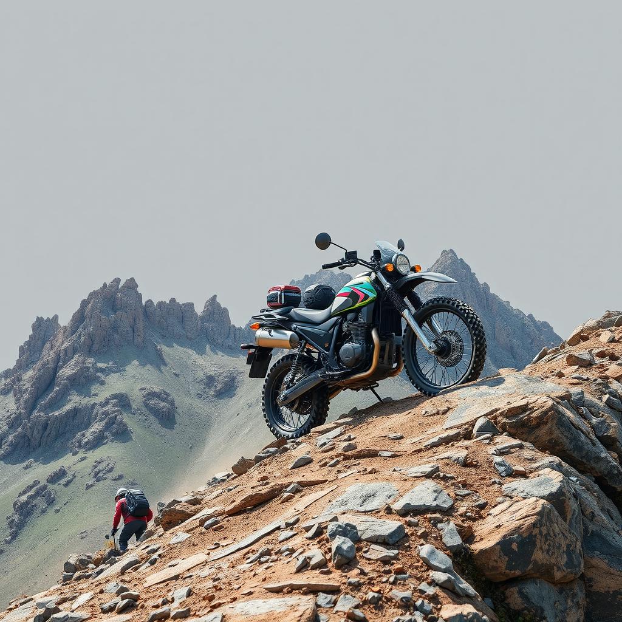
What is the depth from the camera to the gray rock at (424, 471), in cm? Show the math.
Opposite edges: (407, 471), (439, 470)
Actual span across the line of sight ≈ 36.6 cm
Span in pixels = √((439 − 407)² + (471 − 470)²) = 32 px
Focal length ≈ 600 px
Depth = focal length × actual span / span in pixels = 600 × 36.6 / 32 = 686.2 cm
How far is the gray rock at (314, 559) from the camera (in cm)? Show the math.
Opposite edges: (312, 549), (319, 568)
Actual span across the line of sight ≈ 17.6 cm
Span in pixels = √((319 − 312)² + (568 − 549)²) = 20 px
Depth = focal length × actual span / span in pixels = 600 × 17.6 / 20 = 528.0 cm
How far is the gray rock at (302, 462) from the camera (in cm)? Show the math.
Opposite edges: (289, 467), (311, 457)
Actual span across the line of sight ≈ 36.9 cm
Span in pixels = √((311 − 289)² + (467 − 457)²) = 24 px
Depth = focal length × actual span / span in pixels = 600 × 36.9 / 24 = 922.5 cm
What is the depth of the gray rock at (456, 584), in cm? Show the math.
Opposite edges: (430, 572), (477, 594)
Actual span across the line of sight ≈ 43.1 cm
Span in pixels = √((477 − 430)² + (594 − 572)²) = 52 px
Depth = focal length × actual span / span in pixels = 600 × 43.1 / 52 = 497.3 cm
